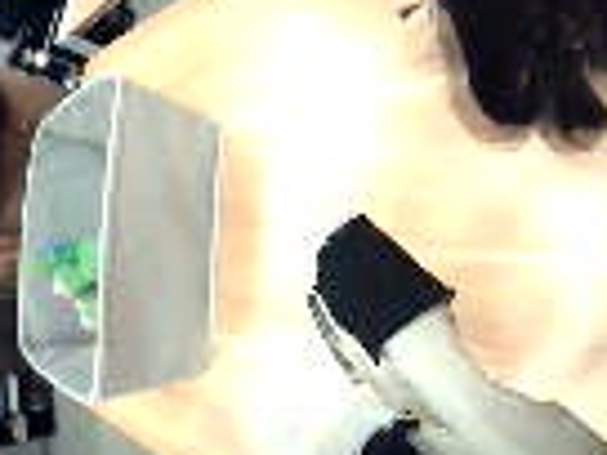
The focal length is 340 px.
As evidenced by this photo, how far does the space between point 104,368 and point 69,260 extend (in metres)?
0.24

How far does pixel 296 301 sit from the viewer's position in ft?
1.15

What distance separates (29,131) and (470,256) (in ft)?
2.63

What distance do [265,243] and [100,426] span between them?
2.18 metres

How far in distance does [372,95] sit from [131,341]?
0.34 metres

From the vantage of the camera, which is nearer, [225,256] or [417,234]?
[417,234]

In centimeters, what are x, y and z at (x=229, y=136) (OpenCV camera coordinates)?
(-9.0, -11.7, 41.5)

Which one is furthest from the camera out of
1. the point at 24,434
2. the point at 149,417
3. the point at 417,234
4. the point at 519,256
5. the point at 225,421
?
the point at 24,434

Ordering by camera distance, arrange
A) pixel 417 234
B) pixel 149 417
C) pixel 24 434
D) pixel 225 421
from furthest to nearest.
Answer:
pixel 24 434, pixel 149 417, pixel 225 421, pixel 417 234

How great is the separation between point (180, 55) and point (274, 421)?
53.6 cm

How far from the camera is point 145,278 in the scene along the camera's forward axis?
0.30m

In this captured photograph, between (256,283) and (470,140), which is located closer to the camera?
(470,140)

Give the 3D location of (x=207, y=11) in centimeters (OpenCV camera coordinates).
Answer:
(-13.4, -34.2, 46.3)

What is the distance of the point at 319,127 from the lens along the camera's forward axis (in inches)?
14.23

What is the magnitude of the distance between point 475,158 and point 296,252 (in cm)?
19.4

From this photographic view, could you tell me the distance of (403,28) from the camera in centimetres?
32.8

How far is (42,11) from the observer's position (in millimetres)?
1794

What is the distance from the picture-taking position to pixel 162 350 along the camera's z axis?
322mm

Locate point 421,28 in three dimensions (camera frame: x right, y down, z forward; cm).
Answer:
(12.8, -20.3, 32.0)

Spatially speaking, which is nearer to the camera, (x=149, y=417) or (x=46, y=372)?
(x=46, y=372)

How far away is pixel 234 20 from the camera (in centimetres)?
43.6

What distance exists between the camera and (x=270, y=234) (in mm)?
373

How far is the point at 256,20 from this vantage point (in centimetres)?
41.7
